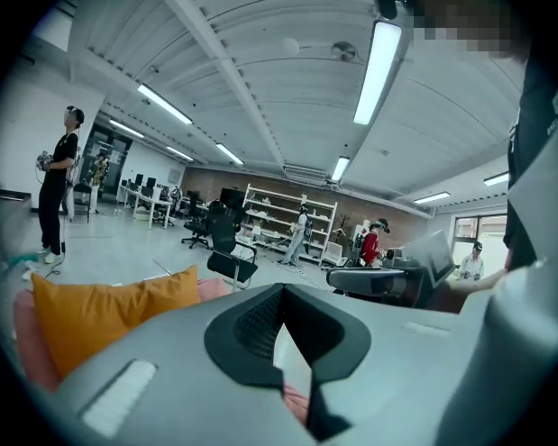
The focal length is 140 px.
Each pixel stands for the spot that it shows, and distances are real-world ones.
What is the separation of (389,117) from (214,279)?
8.616 ft

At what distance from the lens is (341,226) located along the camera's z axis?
4.206 metres

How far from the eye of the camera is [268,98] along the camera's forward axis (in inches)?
66.64

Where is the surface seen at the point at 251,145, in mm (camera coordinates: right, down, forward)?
(-805, -2205, 3505)

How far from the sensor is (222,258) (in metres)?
1.462

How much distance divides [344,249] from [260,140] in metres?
4.030

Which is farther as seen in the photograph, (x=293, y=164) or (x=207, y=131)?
(x=293, y=164)

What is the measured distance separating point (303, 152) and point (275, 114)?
1.375m

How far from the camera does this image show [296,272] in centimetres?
309.0

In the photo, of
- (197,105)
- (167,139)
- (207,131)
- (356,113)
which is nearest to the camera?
(356,113)

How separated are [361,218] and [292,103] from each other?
391.9 cm

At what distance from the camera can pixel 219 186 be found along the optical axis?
4.985 meters

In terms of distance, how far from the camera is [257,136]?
2.972m

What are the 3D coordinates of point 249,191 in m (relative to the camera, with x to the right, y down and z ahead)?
(-1.098, -1.162, 4.862)

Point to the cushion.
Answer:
(109,308)

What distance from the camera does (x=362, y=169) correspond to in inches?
122.00

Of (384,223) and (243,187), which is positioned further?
(243,187)

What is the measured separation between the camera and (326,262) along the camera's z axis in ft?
13.436
